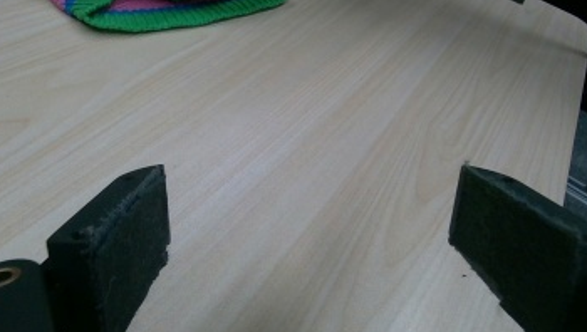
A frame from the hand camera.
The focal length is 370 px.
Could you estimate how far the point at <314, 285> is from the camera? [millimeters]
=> 149
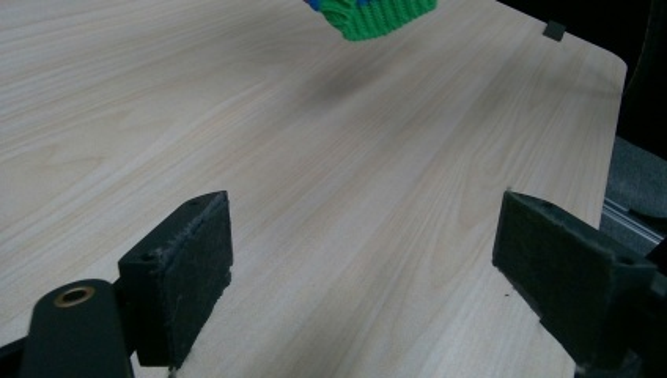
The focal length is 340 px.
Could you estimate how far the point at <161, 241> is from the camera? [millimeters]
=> 69
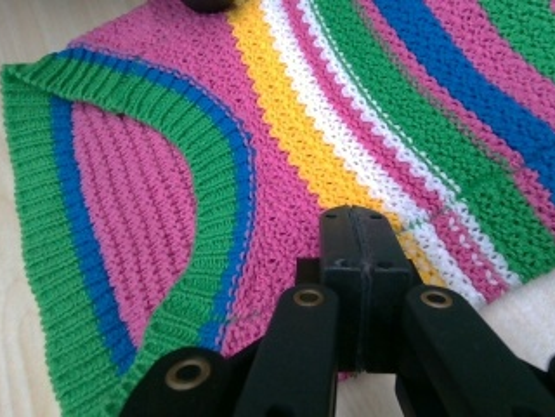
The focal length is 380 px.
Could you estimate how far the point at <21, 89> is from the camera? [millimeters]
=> 168
